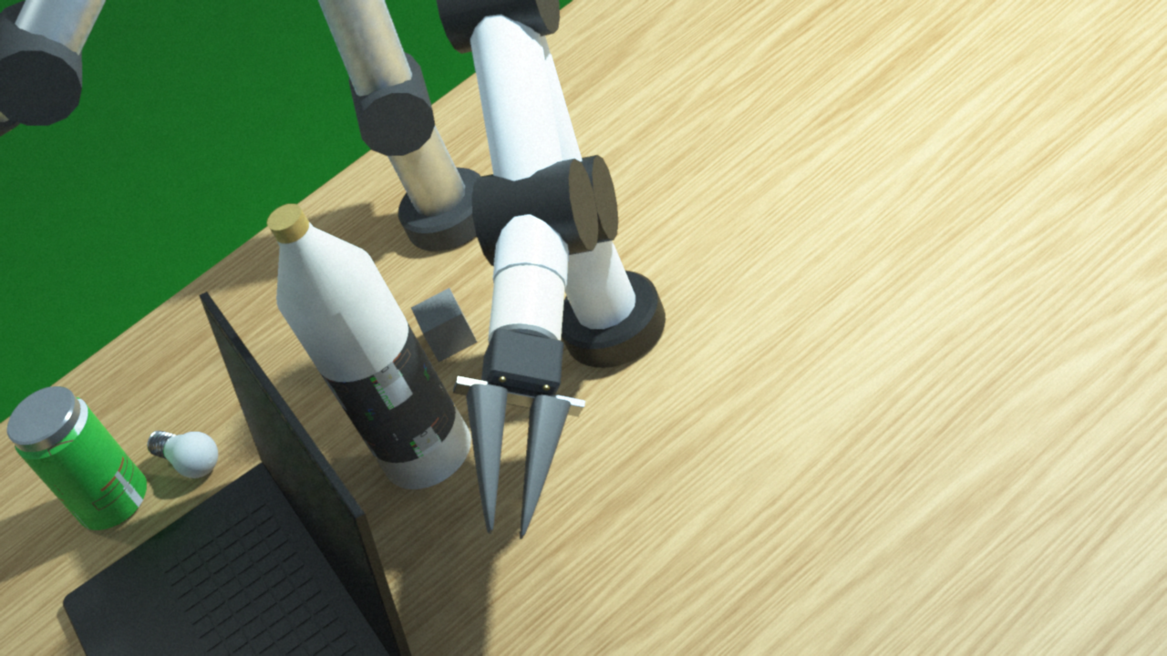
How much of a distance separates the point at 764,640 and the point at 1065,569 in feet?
0.774

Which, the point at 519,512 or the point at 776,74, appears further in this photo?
the point at 776,74

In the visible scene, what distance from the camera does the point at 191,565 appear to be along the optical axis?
1523mm

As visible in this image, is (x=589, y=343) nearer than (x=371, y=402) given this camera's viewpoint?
No

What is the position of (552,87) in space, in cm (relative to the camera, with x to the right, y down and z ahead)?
(-2.6, -20.3, 139.5)

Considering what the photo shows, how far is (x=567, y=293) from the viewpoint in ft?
4.971

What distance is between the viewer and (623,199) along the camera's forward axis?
1.702 metres

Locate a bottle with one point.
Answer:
(366, 353)

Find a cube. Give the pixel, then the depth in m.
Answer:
(443, 324), 1.596 m

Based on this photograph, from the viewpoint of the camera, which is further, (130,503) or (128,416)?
(128,416)

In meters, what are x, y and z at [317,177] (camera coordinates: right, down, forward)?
(-0.528, -0.300, 3.278)

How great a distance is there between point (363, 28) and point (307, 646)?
574 mm

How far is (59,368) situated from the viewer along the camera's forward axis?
10.241 feet

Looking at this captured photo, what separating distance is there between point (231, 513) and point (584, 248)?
46.8 centimetres

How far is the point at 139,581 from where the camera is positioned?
1531 millimetres

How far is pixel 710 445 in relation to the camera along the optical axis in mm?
1443

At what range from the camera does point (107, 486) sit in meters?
1.572

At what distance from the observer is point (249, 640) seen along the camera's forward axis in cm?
144.1

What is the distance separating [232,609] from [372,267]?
1.130ft
